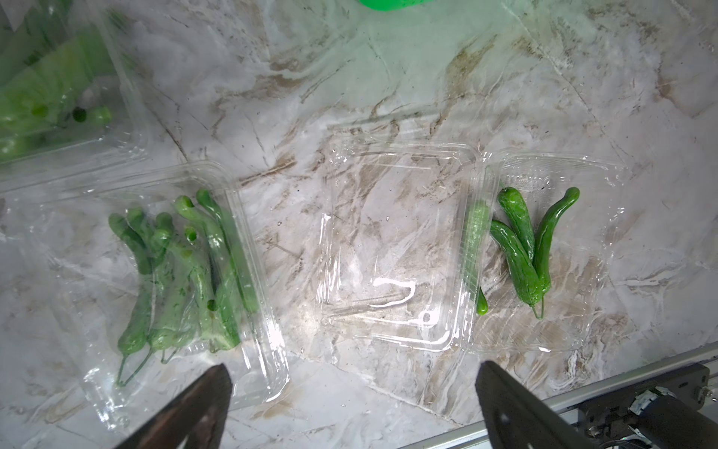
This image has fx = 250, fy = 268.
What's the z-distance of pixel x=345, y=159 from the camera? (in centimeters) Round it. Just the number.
23
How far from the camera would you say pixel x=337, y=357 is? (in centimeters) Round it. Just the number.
27
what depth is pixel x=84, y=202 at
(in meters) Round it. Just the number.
0.21
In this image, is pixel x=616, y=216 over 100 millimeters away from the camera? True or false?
True
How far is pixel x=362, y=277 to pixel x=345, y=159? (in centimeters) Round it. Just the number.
11
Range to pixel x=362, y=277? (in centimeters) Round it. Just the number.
26
